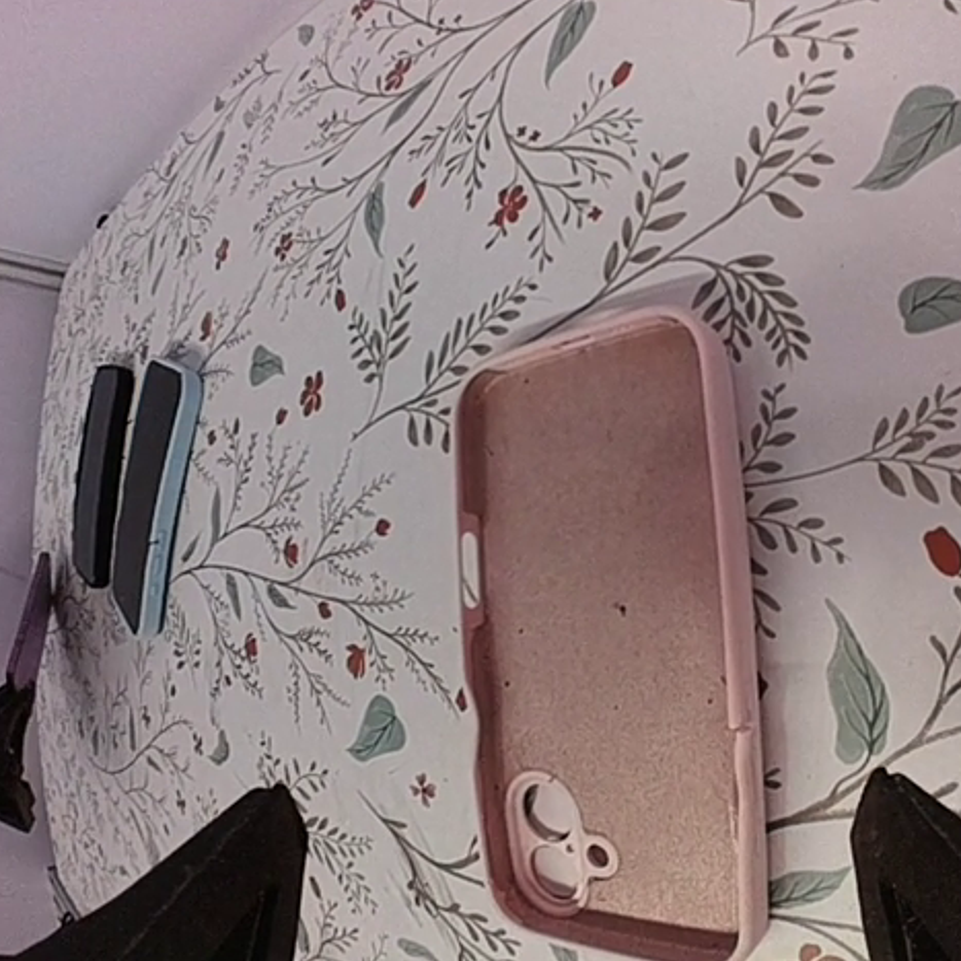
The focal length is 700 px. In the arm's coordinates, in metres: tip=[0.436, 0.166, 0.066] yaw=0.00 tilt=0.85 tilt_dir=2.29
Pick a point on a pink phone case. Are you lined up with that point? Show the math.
Pink phone case: pixel (601, 517)
Spot straight below the gripper: (733, 751)
Gap right in the image ≈ -0.031 m
Gap up in the image ≈ 0.052 m
Image right, in the arm's axes = (cos(yaw), sin(yaw)) = (cos(0.00), sin(0.00)) = (1.000, 0.000)
Image up, in the arm's axes = (-sin(yaw), cos(yaw)) = (0.000, 1.000)
Move = gap right × image right + gap up × image up = -0.031 × (1.000, 0.000) + 0.052 × (0.000, 1.000) = (-0.031, 0.052) m
Target = tip + move = (0.436, 0.166) + (-0.031, 0.052) = (0.405, 0.218) m
Distance to move = √((-0.031)² + 0.052²) = 0.061 m
Lined up (within 0.02 m)? 0.061 ≥ 0.02, so no
